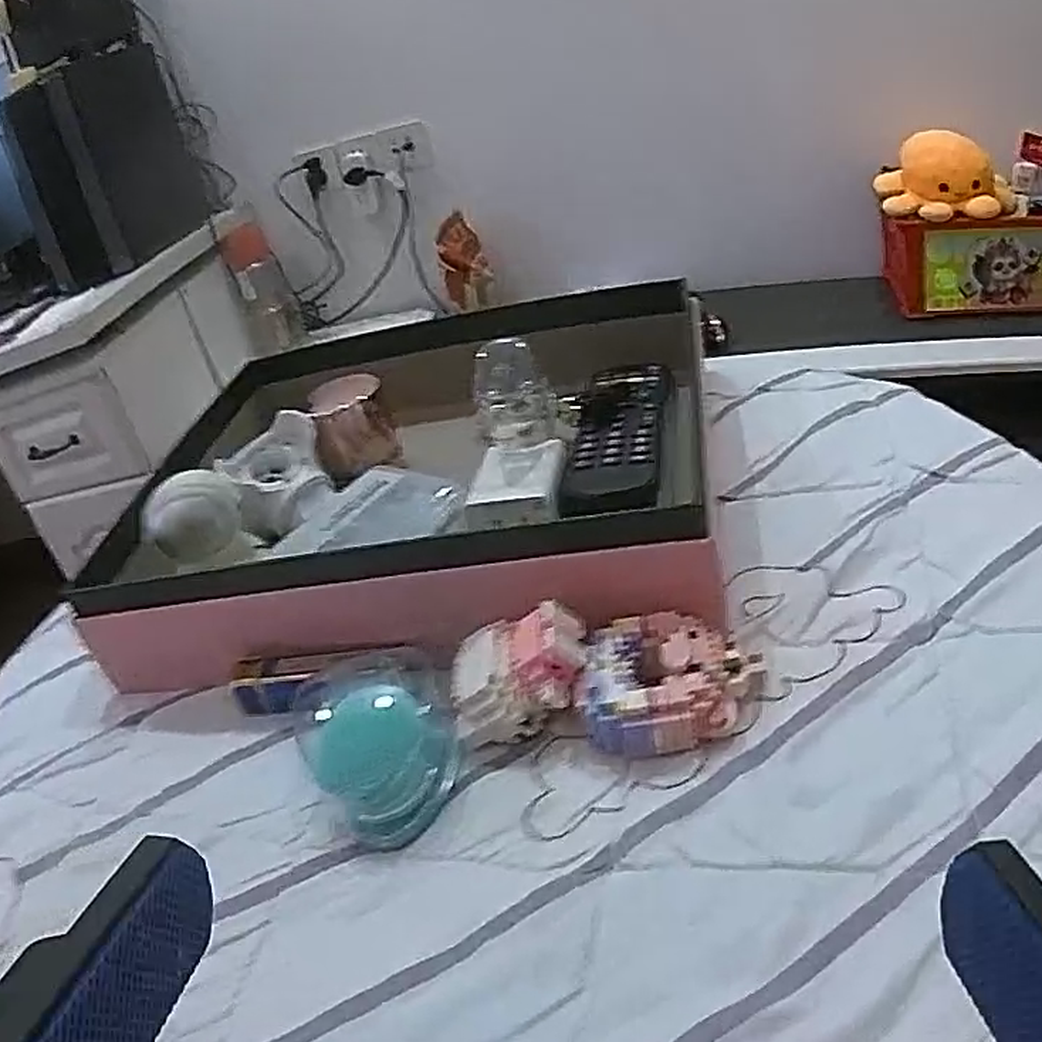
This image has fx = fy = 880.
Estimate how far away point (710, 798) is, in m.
0.265
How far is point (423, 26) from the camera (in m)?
1.201
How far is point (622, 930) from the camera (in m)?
0.236
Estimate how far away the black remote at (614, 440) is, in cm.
42.6
